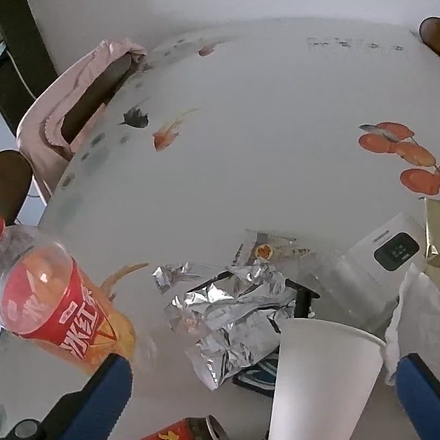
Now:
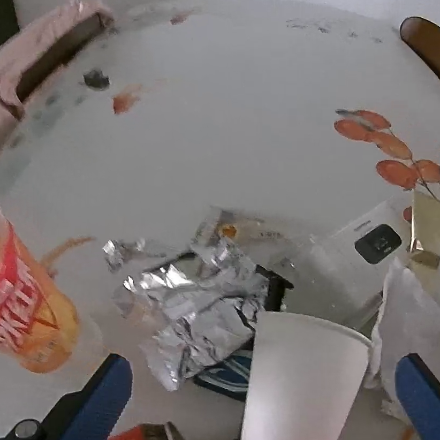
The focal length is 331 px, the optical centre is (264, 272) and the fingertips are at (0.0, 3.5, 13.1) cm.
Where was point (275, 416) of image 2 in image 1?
[297, 411]
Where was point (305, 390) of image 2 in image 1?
[321, 385]
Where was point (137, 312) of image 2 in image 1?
[183, 325]
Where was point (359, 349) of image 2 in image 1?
[373, 350]
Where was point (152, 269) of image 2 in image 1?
[195, 288]
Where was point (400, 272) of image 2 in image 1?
[416, 276]
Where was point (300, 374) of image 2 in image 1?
[316, 372]
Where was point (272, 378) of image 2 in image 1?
[293, 378]
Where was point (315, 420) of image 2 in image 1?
[332, 414]
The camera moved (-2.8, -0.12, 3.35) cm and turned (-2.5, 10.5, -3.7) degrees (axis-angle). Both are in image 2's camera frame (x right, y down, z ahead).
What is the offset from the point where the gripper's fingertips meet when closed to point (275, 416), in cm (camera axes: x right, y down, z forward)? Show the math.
Match in image 1: (297, 411)
Lens distortion: large, but it has little effect on this depth
With the camera's turn undone = (297, 411) rotated by (2.5, -10.5, 3.7) degrees = (228, 394)
Disparity in x = 228 - 275 = -47 px
Pixels from centre = 228 - 264 = -36 px
Depth = (focal length × move right - pixels from centre × move ahead) / disparity = (331 × (-2.8) - (-36) × 3.35) / (-47) = (-926.8 - (-120.6)) / (-47) = -806.2 / (-47) = 17.2 cm
Right of the camera ≈ 0.7 cm
Down from the camera ≈ 8.0 cm
Offset = (right, down, depth) - fingertips = (0.7, 8.0, 17.2) - (0.0, 3.5, 13.1) = (0.7, 4.5, 4.1) cm
Would closing now pinch that exact spot? no
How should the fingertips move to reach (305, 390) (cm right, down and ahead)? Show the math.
Match in image 1: (321, 385)
Lens distortion: small
With the camera's turn undone = (321, 385) rotated by (2.5, -10.5, 3.7) degrees = (253, 369)
Disparity in x = 253 - 305 = -52 px
Pixels from centre = 253 - 264 = -11 px
Depth = (focal length × move right - pixels from centre × move ahead) / disparity = (331 × (-2.8) - (-11) × 3.35) / (-52) = (-926.8 - (-36.85)) / (-52) = -889.95 / (-52) = 17.1 cm
Right of the camera ≈ 2.3 cm
Down from the camera ≈ 6.4 cm
Offset = (right, down, depth) - fingertips = (2.3, 6.4, 17.1) - (0.0, 3.5, 13.1) = (2.3, 2.9, 4.0) cm
Would closing now pinch that exact spot? no
